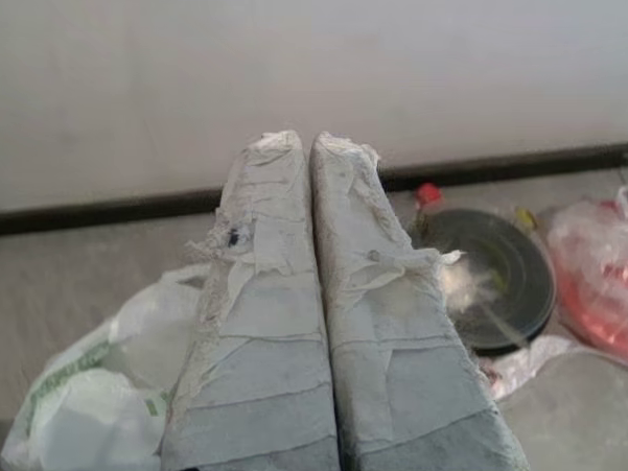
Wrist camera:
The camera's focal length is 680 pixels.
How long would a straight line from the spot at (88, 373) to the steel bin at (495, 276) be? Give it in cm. Measured point to point, the spot at (88, 373) and the steel bin at (495, 276) are 44.3cm apart.
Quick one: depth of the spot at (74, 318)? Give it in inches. Relative to the camera, the spot at (74, 318) sits at a depth of 31.0in.
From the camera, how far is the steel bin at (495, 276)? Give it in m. The z-distance from the camera to the steel bin at (495, 276) is 0.769m.
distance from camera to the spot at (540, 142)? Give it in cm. The distance between the lens and the spot at (540, 142) is 86.8cm.
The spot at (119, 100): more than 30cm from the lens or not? Yes.
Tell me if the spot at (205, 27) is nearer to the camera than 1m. Yes.
